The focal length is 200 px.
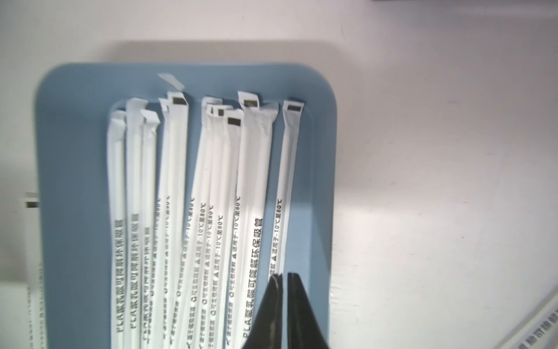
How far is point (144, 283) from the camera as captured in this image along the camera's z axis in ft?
0.511

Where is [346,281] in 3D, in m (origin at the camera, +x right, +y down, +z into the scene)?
(0.055, 0.080, 0.156)

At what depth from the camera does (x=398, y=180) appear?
0.148m

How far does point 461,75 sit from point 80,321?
0.327 m

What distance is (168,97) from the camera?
0.143 meters

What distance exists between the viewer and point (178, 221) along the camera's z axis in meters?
0.150

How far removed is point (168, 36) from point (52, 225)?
0.145 m

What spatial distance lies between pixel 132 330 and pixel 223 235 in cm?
11.0

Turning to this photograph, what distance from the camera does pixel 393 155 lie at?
0.481 feet

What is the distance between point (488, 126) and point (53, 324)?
1.082ft

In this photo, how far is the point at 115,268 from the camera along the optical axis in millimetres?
160

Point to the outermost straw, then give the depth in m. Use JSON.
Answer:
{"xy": [286, 181], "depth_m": 0.147}

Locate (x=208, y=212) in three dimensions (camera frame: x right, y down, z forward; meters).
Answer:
(-0.054, 0.027, 0.149)

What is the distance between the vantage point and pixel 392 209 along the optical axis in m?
0.150

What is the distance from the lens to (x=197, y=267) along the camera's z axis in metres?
0.153
